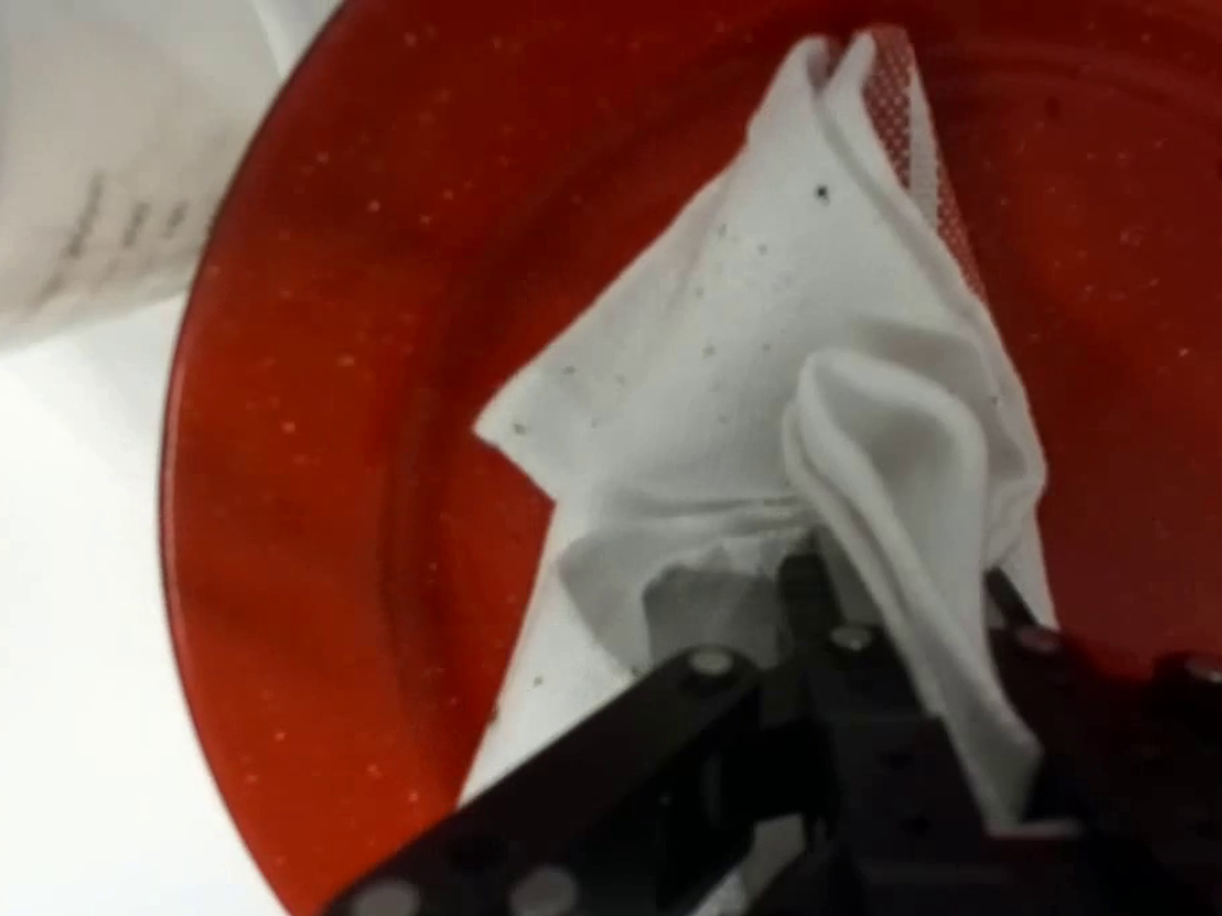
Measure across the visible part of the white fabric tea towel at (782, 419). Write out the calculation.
True size ≈ 8.8 cm
Opposite edges: (484, 413), (1032, 425)
Size in pixels = √((1032 − 484)² + (425 − 413)²) = 548 px
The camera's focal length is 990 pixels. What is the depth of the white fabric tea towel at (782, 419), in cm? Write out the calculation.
Depth = focal length × true size ÷ size in pixels = 990 × 8.8 ÷ 548 = 15.9 cm
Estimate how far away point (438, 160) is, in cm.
15.3
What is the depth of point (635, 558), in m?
0.154
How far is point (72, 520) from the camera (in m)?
0.195
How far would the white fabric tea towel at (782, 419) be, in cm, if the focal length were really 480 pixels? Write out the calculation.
Depth = focal length × true size ÷ size in pixels = 480 × 8.8 ÷ 548 = 7.7 cm
